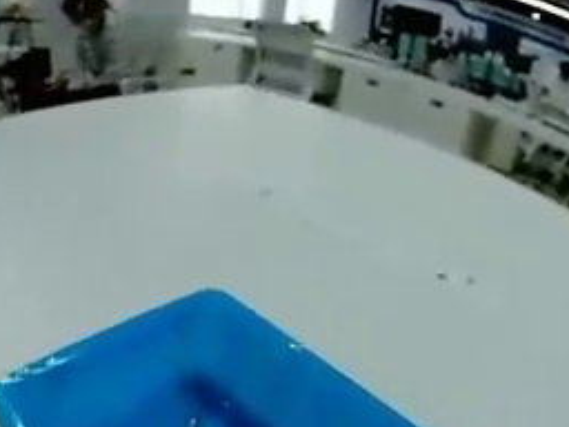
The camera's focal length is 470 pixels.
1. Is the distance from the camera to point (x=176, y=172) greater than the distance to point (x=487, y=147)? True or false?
false
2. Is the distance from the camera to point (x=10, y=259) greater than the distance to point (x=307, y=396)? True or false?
true
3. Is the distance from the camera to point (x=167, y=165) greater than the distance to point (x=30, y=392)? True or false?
true
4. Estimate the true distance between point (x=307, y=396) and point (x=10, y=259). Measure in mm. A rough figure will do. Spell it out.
two hundred forty-four millimetres
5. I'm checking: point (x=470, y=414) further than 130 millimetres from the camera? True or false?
true
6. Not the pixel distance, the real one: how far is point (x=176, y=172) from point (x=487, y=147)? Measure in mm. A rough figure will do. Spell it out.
two thousand nine hundred sixty-six millimetres
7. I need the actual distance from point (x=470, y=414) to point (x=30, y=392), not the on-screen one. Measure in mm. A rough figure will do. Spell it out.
two hundred forty-one millimetres
